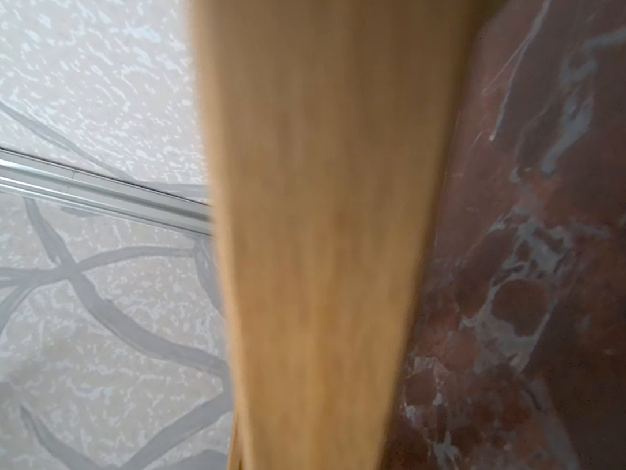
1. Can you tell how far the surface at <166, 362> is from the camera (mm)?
About 441 mm from the camera.
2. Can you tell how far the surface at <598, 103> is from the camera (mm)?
About 113 mm from the camera.
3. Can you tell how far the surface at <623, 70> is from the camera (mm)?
About 108 mm from the camera.
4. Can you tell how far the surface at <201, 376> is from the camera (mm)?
About 449 mm from the camera.
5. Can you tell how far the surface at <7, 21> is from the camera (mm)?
About 300 mm from the camera.
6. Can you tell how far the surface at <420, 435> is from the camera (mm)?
About 147 mm from the camera.
